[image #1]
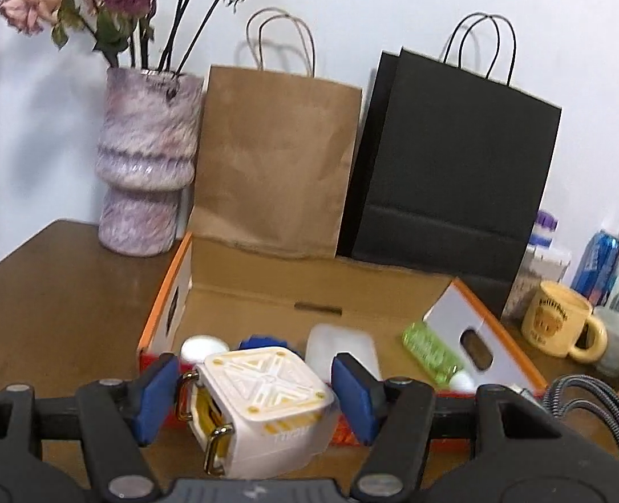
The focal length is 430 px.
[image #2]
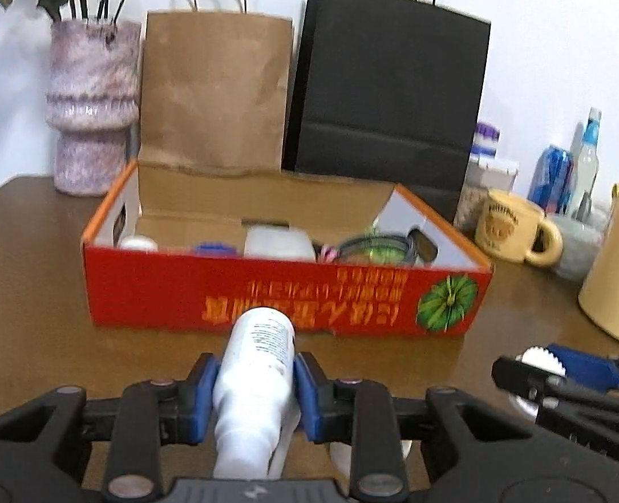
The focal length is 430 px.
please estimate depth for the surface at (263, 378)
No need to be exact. roughly 13 cm
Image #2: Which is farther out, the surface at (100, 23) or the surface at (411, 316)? the surface at (100, 23)
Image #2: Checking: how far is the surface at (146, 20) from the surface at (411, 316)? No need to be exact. roughly 54 cm
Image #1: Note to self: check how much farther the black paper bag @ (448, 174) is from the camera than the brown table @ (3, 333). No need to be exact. roughly 21 cm
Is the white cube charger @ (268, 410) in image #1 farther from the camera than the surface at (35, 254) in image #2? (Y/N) N
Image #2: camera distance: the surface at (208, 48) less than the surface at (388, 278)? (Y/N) N
